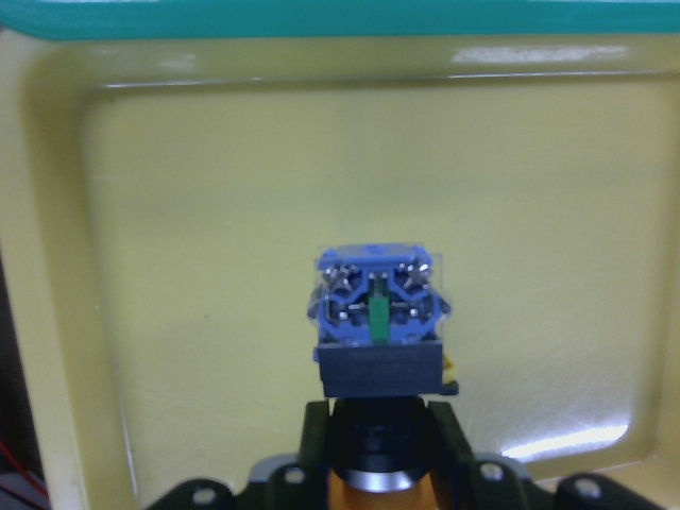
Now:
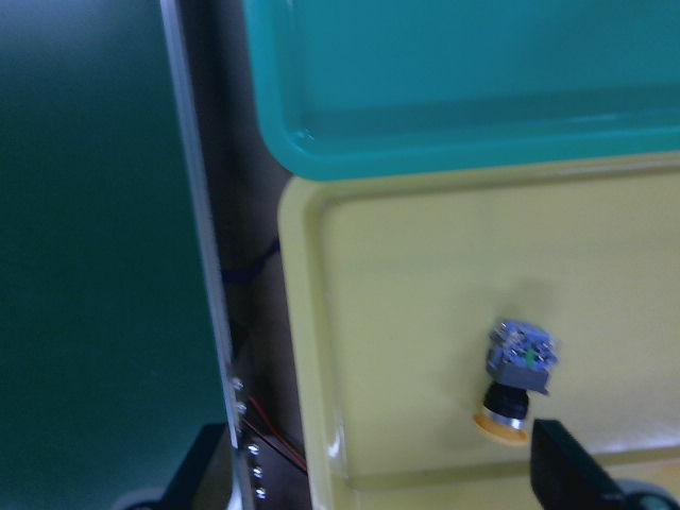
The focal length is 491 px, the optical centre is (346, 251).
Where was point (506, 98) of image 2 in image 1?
out of view
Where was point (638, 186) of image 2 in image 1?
[571, 100]
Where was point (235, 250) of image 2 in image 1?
out of view
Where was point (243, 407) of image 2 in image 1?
out of view
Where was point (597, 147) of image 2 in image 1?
[518, 21]
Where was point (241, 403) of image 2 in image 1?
out of view
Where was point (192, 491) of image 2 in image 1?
on the gripper
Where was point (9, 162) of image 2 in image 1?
out of view
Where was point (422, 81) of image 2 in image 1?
out of view
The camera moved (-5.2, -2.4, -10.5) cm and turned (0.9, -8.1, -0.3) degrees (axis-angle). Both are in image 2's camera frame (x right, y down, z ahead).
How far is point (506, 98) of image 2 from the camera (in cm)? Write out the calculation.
Match in image 1: out of view, so can't triangulate
Estimated depth ≈ 30.4 cm
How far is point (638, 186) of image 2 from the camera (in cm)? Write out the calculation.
Match in image 1: (571, 100)
Lens distortion: small
With the camera's turn undone = (571, 100) rotated by (-0.9, 8.1, 0.3) degrees = (661, 98)
Shift in y = 98 − 186 = -88 px
Pixels from centre = 98 − 251 = -153 px
Depth = (focal length × move down − pixels from centre × move ahead) / shift = (491 × (-2.4) − (-153) × (-10.5)) / (-88) = (-1178.4 − 1606.5) / (-88) = -2784.9 / (-88) = 31.6 cm
